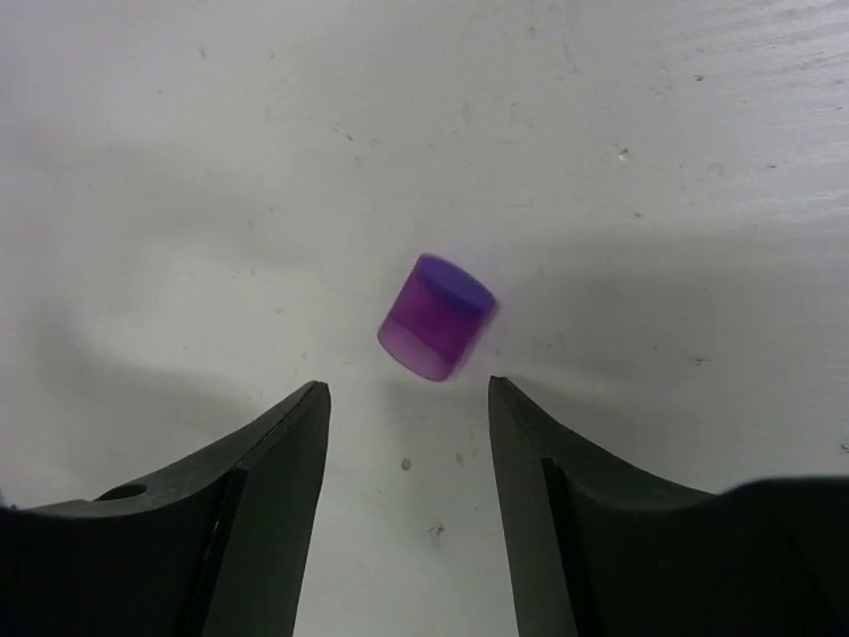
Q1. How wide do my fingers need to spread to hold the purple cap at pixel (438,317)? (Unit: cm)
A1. 2.8cm

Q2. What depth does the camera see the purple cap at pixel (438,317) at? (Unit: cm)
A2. 16.2cm

